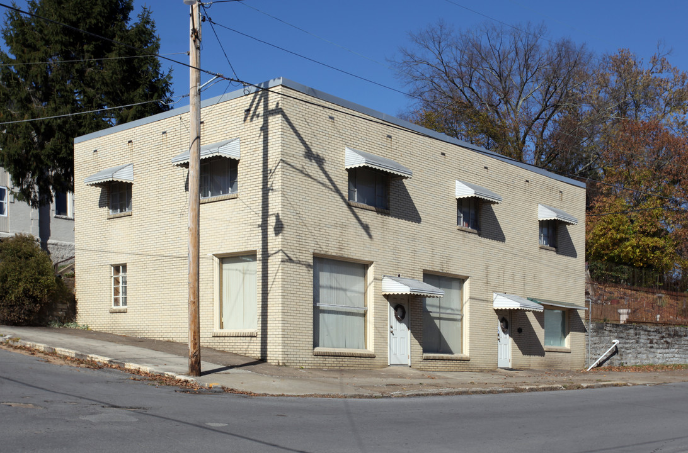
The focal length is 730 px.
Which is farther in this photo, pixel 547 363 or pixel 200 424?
pixel 547 363

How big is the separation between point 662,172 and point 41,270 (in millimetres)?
31370

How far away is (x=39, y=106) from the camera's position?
30016mm

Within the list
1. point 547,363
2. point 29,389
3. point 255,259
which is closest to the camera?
point 29,389

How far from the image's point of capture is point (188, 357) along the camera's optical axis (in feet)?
55.2

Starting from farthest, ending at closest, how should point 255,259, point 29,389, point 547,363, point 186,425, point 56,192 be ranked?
point 56,192 → point 547,363 → point 255,259 → point 29,389 → point 186,425

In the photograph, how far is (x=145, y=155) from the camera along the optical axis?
20984 millimetres

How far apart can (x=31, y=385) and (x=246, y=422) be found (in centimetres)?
418

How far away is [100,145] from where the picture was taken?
2250 cm

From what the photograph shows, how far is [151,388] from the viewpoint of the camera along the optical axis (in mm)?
12883

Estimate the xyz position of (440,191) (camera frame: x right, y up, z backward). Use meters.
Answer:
(2.96, 1.07, -22.25)

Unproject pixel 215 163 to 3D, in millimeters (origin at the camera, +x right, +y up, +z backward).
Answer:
(-3429, 1668, -19375)

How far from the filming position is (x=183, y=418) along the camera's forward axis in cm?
995

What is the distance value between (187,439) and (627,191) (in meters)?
35.4

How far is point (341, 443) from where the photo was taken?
9.06m

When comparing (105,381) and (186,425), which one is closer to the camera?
(186,425)

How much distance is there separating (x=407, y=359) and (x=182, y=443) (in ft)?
42.0

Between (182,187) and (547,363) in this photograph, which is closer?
(182,187)

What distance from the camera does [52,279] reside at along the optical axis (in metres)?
21.6

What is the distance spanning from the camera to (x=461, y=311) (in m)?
23.1

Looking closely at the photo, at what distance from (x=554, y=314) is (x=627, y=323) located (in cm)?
456

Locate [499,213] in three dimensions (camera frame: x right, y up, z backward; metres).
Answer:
(5.27, 0.44, -24.62)

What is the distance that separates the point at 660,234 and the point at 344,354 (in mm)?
25616
